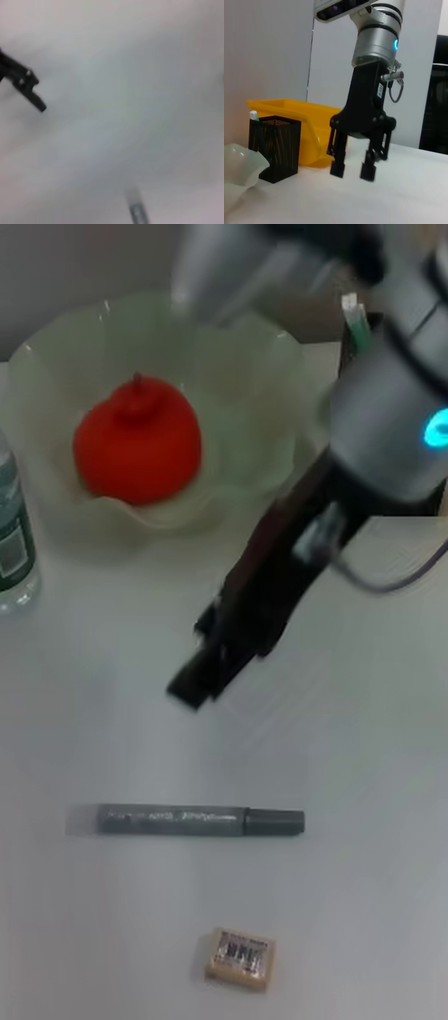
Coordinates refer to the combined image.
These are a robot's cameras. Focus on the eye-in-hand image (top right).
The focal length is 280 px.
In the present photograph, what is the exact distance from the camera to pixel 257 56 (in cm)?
74.2

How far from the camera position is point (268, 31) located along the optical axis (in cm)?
76.4

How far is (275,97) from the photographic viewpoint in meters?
0.838

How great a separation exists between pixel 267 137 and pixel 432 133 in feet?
5.511

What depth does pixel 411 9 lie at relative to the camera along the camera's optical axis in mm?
868

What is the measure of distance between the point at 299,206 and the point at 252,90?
0.395 metres

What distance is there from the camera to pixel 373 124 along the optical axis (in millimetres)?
352

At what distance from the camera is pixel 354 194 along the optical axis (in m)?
0.508

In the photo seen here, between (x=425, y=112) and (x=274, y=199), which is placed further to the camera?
(x=425, y=112)

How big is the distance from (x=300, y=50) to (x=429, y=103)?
134.3cm

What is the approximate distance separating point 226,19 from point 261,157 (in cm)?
34.2

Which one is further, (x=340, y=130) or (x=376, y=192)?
(x=376, y=192)

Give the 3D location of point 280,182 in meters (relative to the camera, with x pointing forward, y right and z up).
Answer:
(0.528, -0.103, -0.131)

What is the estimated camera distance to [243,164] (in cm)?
50.8

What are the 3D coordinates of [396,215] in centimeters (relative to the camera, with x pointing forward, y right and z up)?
(45.0, 9.5, -16.3)

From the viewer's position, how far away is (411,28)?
2.876 ft

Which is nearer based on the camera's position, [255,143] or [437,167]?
[255,143]
